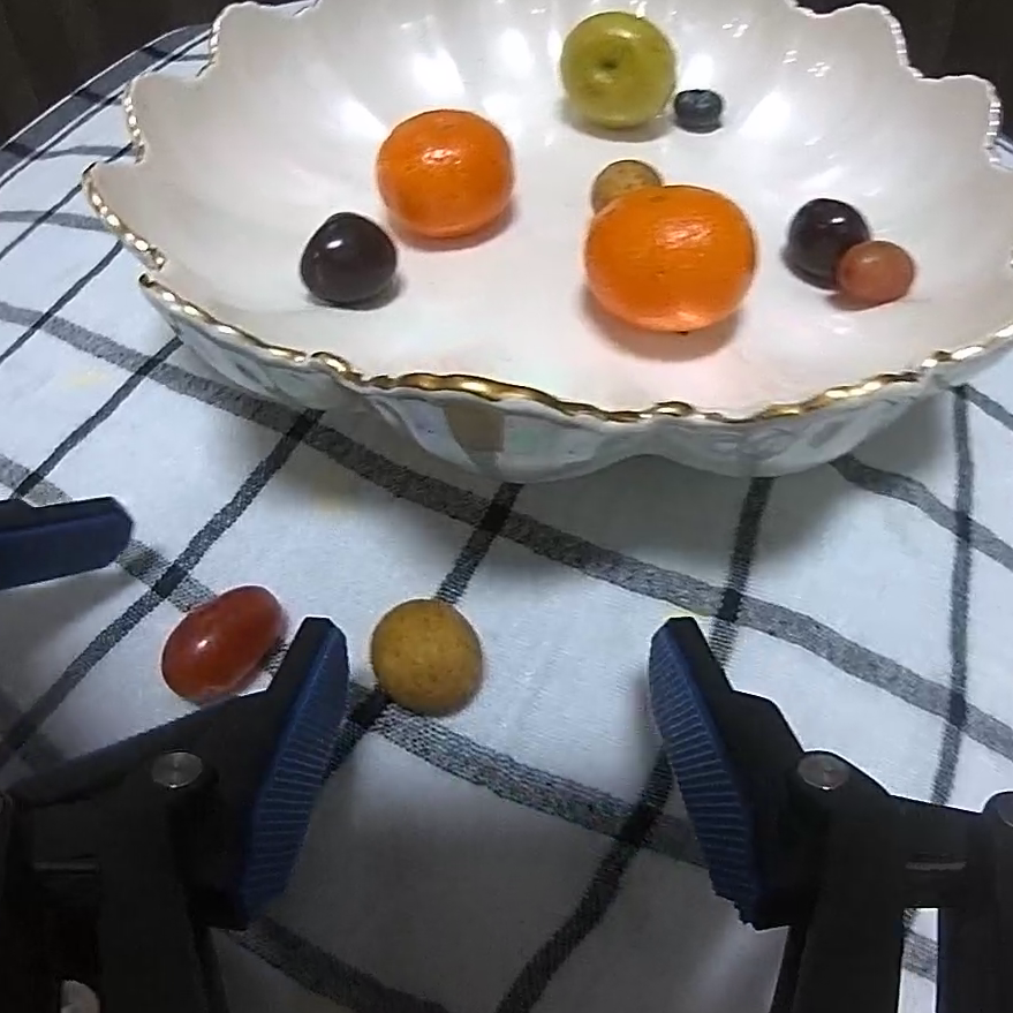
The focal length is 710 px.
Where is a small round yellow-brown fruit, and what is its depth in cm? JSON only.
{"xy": [426, 648], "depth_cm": 13.1}
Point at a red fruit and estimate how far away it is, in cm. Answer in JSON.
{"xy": [221, 637], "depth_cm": 13.6}
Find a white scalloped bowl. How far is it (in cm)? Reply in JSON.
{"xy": [843, 101], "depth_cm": 23.2}
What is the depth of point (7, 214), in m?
0.26
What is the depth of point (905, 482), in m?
0.17
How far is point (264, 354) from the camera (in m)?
0.12
